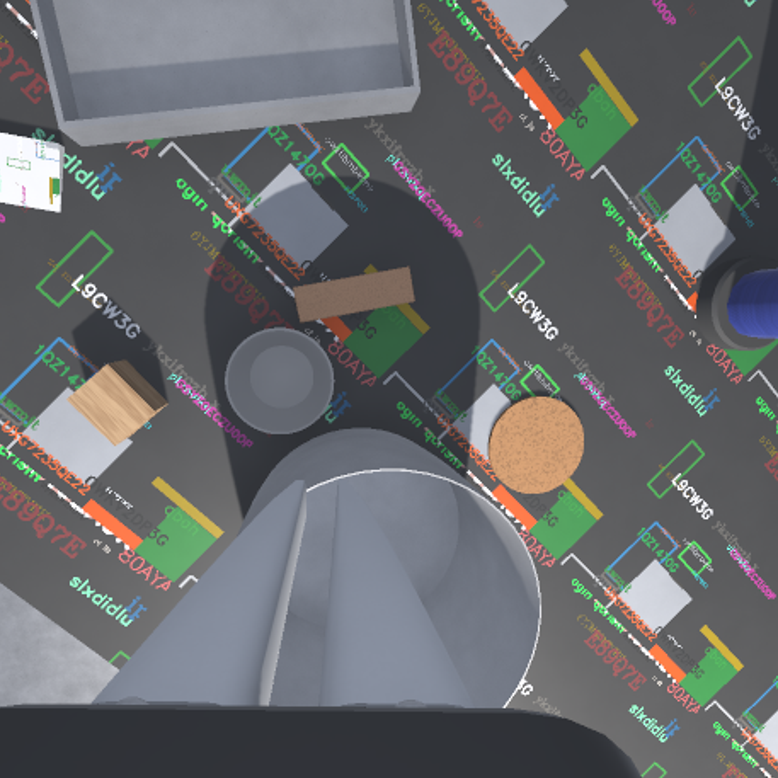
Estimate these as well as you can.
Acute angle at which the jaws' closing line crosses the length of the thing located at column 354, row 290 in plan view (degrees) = 11
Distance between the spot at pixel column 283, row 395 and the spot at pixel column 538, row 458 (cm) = 25.5
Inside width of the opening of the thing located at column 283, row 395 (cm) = 8.4
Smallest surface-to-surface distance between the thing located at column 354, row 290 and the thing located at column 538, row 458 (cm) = 13.9
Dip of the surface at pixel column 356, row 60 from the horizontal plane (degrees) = 0
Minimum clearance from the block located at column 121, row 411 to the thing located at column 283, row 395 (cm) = 5.8
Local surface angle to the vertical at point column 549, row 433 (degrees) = 90
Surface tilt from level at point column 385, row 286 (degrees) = 0
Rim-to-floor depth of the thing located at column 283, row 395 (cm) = 3.0
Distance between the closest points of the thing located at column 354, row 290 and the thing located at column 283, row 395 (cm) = 1.4
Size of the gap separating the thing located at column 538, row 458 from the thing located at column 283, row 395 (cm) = 16.5
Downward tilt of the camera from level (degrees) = 76
